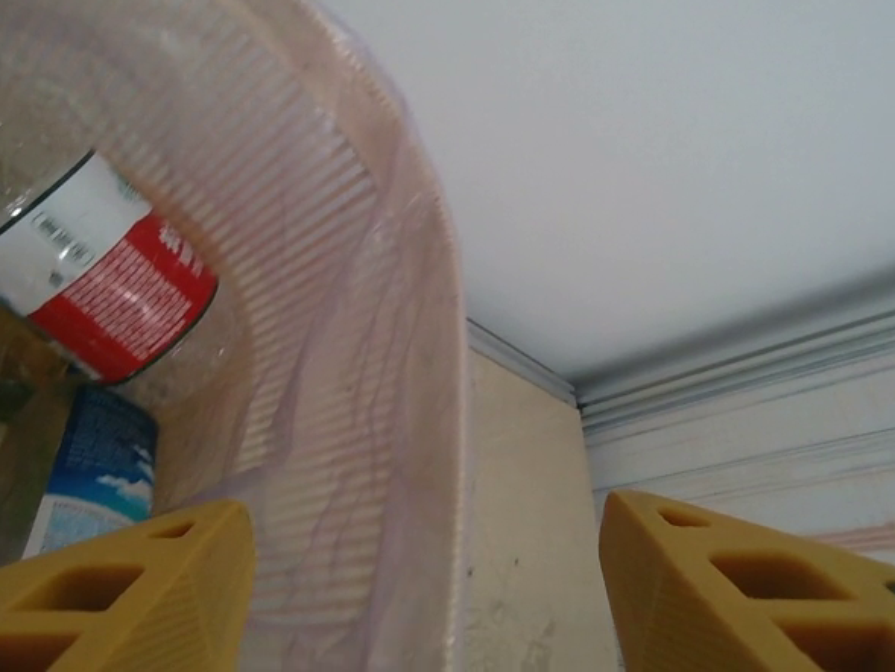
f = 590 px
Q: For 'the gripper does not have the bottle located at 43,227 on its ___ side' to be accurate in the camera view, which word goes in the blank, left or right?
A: right
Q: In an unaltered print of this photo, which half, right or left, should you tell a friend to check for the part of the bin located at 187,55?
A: left
